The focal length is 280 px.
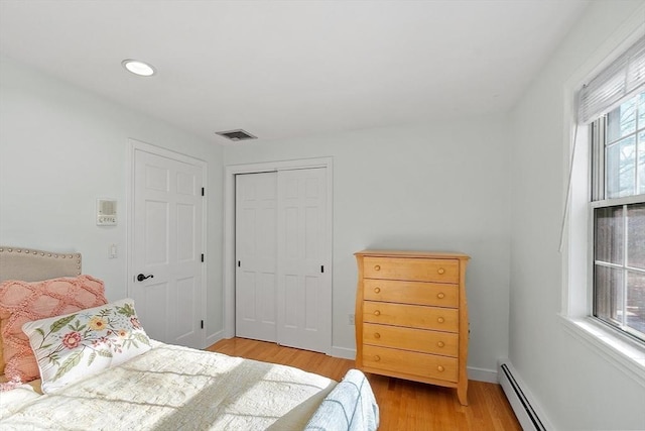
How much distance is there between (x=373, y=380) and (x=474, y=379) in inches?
36.3

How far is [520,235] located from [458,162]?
849 millimetres

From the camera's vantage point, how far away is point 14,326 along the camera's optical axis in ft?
4.61

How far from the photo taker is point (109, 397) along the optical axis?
3.97ft

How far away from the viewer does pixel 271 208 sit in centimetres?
339

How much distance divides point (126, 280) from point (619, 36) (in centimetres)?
334

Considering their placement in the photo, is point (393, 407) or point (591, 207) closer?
point (591, 207)

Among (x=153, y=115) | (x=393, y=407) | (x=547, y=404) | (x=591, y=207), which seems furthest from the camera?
(x=153, y=115)

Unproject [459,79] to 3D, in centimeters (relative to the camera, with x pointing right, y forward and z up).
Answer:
(95, 194, 95)

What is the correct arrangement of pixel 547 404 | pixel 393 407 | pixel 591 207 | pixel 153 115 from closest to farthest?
pixel 591 207
pixel 547 404
pixel 393 407
pixel 153 115

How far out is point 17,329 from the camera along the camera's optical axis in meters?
1.41

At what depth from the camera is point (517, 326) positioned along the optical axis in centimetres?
225

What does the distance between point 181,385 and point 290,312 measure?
6.53ft

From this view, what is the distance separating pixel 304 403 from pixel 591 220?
162 centimetres

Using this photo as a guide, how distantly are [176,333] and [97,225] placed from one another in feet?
4.39

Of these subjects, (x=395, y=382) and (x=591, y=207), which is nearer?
(x=591, y=207)

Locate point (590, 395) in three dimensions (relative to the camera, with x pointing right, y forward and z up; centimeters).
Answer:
(119, 124, -80)

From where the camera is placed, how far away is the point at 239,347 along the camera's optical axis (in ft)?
10.6

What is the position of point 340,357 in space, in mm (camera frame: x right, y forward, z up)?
(189, 2986, -1522)

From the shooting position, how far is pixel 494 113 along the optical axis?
254cm

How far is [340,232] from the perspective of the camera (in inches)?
119

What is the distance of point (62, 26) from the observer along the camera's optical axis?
1.44 meters
